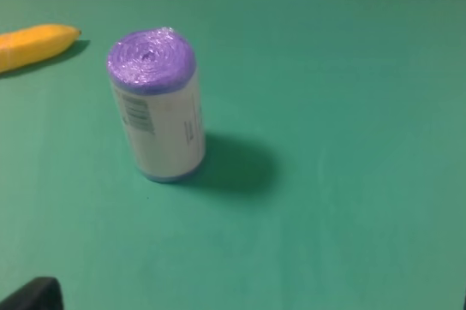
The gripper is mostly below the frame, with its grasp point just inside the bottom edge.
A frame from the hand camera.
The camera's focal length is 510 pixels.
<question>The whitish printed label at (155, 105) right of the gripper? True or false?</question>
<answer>False.</answer>
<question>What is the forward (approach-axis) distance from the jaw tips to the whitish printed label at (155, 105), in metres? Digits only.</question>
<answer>0.260</answer>
